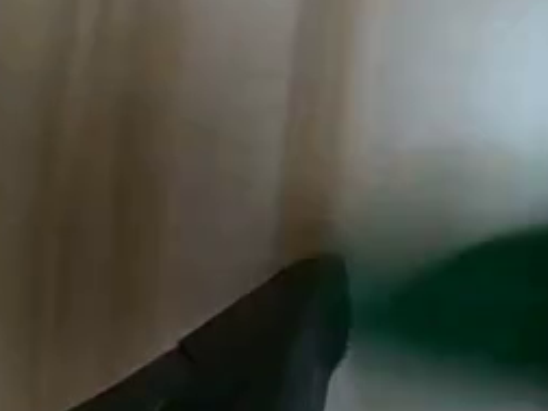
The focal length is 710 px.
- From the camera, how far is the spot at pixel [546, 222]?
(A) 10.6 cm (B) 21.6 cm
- A
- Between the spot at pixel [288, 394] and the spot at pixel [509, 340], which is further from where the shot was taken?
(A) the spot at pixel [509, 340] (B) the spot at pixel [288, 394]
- A
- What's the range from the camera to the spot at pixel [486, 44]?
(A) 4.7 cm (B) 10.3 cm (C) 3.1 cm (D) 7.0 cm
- B
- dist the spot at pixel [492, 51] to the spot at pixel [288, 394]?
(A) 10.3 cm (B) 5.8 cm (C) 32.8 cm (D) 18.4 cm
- B
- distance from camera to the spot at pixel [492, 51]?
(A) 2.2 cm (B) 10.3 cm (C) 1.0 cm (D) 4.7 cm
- B
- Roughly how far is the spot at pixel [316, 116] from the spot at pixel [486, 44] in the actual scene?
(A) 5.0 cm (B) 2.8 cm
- B
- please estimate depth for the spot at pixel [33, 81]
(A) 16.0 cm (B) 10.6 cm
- B
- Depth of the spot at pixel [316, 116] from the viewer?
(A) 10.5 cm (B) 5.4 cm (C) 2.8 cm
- A
